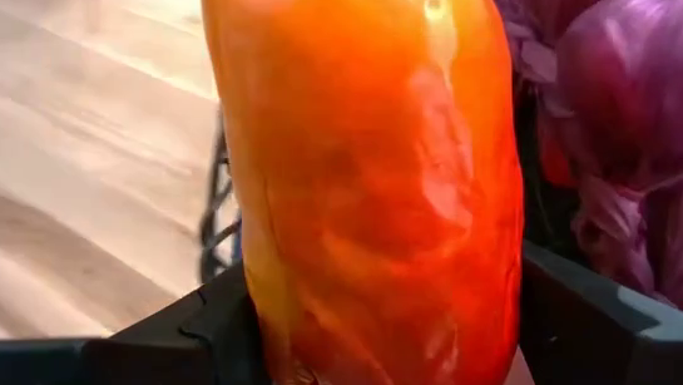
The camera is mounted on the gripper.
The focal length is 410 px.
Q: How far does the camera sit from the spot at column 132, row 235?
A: 30.4 cm
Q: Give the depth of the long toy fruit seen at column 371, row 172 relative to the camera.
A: 6.1 cm
